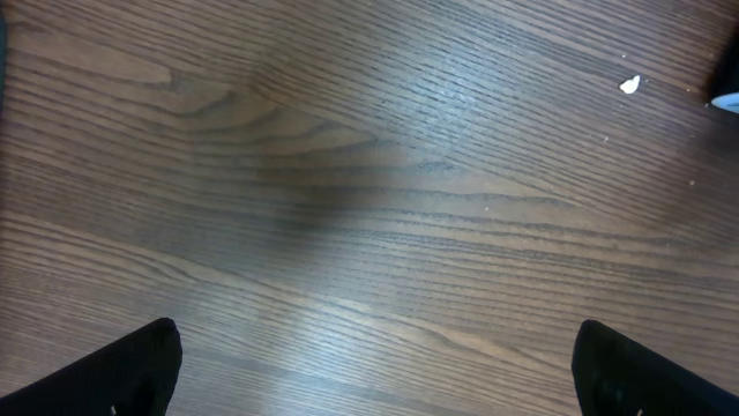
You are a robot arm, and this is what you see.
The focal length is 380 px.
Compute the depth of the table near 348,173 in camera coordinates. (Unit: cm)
Depth: 25 centimeters.
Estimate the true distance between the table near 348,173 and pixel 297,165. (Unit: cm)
~3 centimeters
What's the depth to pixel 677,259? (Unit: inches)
Around 11 inches.
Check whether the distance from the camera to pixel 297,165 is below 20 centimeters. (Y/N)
N
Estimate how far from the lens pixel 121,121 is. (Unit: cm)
Looks like 24 centimeters.
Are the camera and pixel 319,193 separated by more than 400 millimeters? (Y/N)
N
